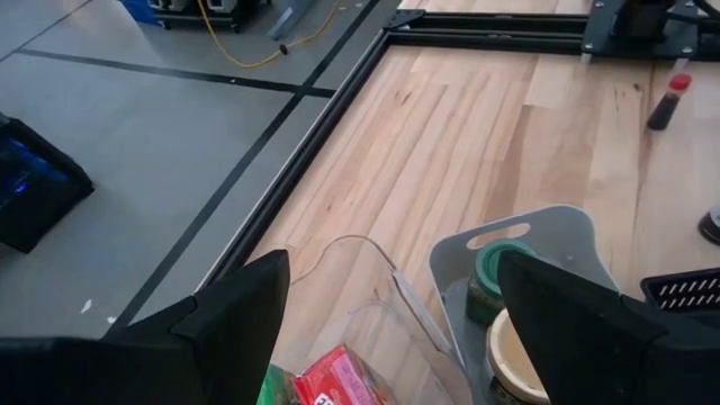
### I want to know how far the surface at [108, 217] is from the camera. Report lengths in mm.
1841 millimetres

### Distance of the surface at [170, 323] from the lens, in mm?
64 millimetres

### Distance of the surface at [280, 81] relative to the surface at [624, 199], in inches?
84.5 inches

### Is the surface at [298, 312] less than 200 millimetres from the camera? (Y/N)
N

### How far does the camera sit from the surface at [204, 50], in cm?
269.0 centimetres

